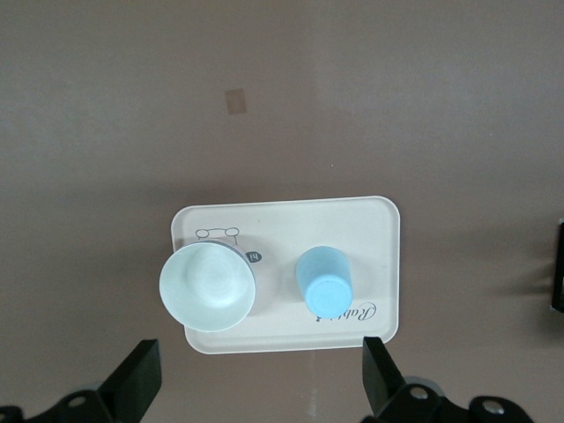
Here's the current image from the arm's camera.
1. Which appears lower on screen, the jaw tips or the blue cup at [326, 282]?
The jaw tips.
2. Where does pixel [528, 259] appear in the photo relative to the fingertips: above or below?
Above.
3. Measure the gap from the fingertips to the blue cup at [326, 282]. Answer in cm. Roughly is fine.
24 cm.
